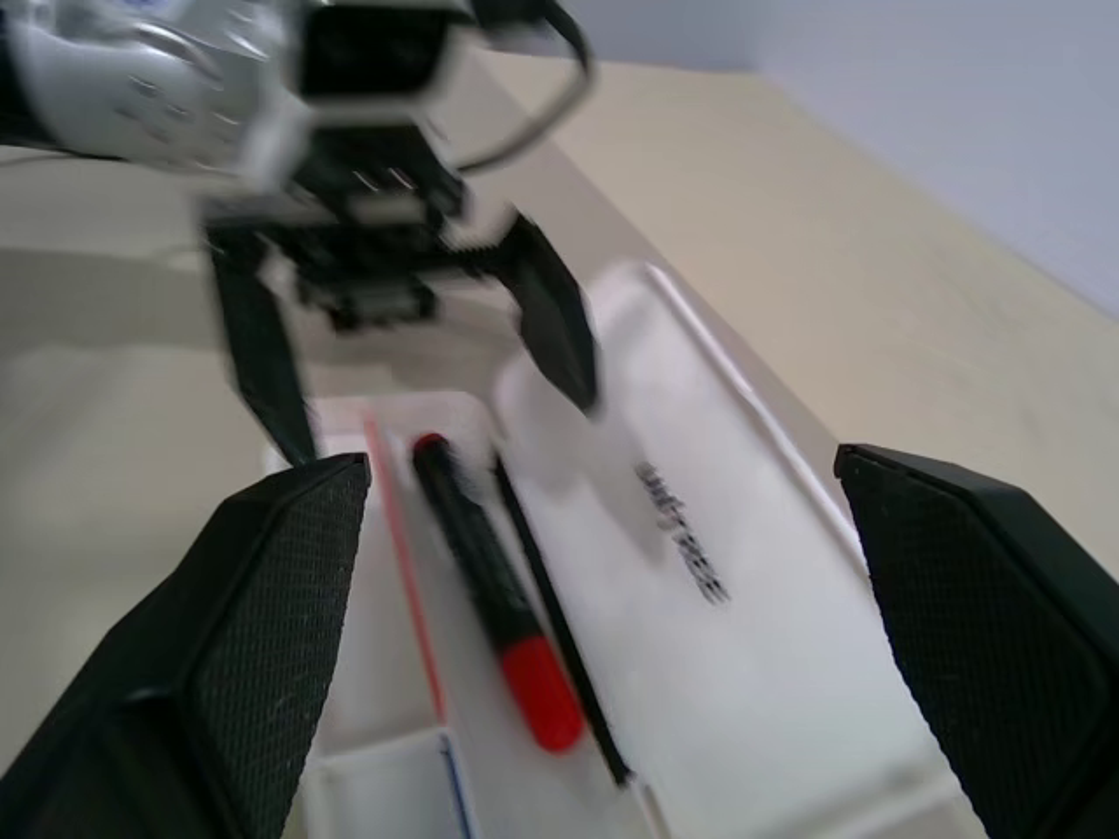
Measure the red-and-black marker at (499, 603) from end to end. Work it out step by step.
Actual size: about 12.2 cm
Opposite edges: (420, 439), (568, 746)
Size in pixels = sqrt((568 - 420)^2 + (746 - 439)^2) = 341 px
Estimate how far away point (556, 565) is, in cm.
25.6
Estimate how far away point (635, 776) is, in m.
0.21
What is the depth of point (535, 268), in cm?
22.8
